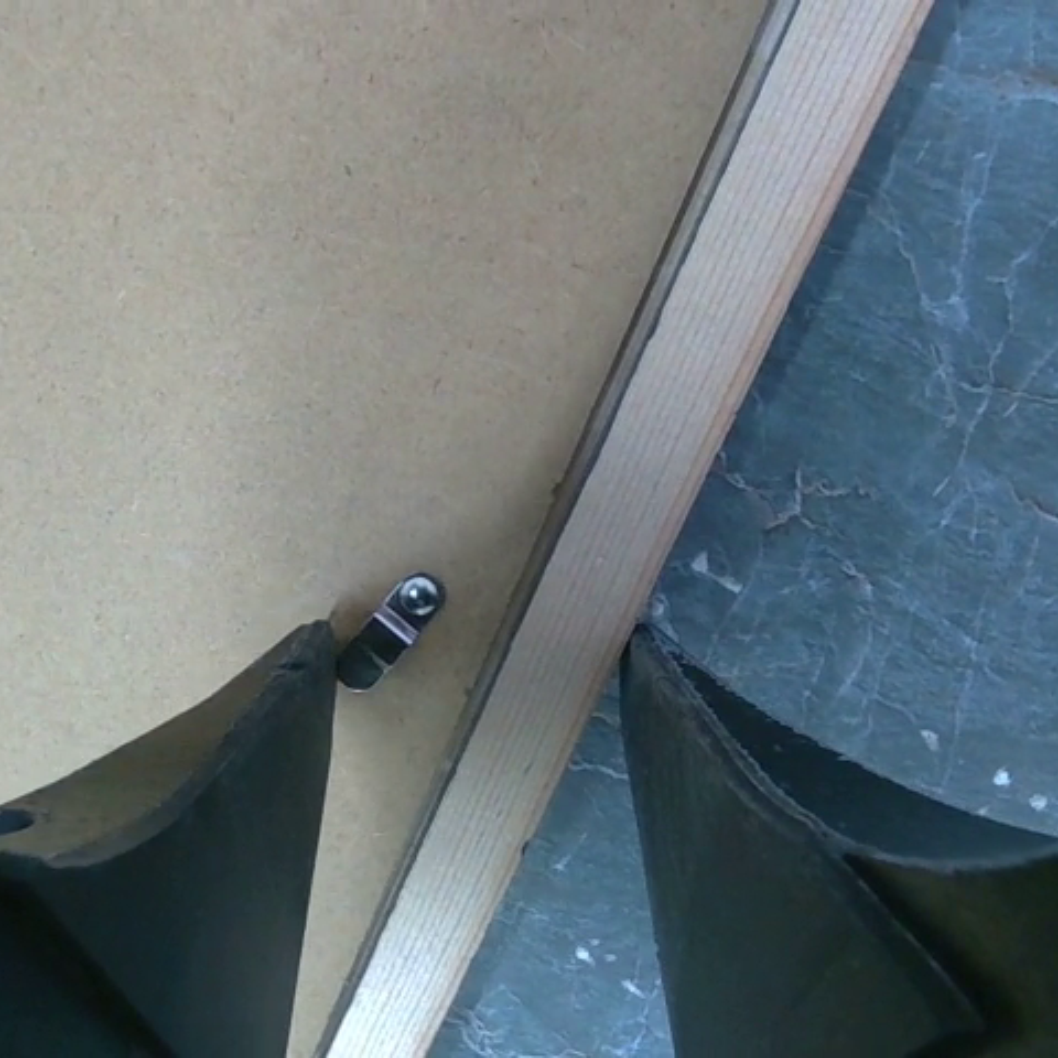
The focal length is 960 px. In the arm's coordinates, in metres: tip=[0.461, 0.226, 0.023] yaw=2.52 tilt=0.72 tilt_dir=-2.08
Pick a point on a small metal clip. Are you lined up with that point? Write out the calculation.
Small metal clip: at (415, 600)
Spot straight below the gripper: (479, 636)
Offset right in the picture ≈ -0.010 m
Offset up in the picture ≈ 0.006 m
Picture right, in the arm's axes = (cos(yaw), sin(yaw)) = (cos(2.52), sin(2.52)) = (-0.813, 0.582)
Picture up, in the arm's axes = (-sin(yaw), cos(yaw)) = (-0.582, -0.813)
Move = offset right · picture right + offset up · picture up = -0.010 · (-0.813, 0.582) + 0.006 · (-0.582, -0.813) = (0.005, -0.011) m
New position = tip + move = (0.461, 0.226) + (0.005, -0.011) = (0.466, 0.215) m
Distance to move = √(0.005² + (-0.011)²) = 0.012 m
Lined up (within 0.02 m)? 0.012 < 0.02, so yes
